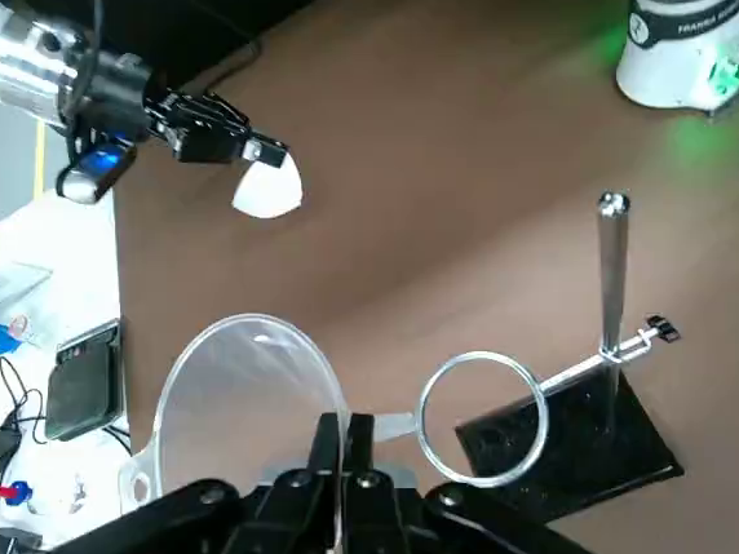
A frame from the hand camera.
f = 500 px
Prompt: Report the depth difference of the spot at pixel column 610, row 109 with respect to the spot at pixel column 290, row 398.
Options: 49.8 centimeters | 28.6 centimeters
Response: 49.8 centimeters

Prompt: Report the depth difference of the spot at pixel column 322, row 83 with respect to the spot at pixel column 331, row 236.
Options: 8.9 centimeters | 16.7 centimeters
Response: 16.7 centimeters

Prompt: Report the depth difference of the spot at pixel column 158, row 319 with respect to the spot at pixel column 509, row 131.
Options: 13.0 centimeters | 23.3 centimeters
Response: 13.0 centimeters

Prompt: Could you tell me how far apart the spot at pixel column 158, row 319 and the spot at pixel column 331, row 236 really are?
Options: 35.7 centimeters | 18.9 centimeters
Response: 35.7 centimeters

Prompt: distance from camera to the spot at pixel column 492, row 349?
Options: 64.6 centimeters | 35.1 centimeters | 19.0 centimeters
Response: 64.6 centimeters

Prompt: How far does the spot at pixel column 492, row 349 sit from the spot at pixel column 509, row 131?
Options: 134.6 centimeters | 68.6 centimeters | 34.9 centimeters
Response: 34.9 centimeters

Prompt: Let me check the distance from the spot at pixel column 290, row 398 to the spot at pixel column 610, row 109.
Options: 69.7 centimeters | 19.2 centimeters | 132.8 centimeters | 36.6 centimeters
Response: 69.7 centimeters

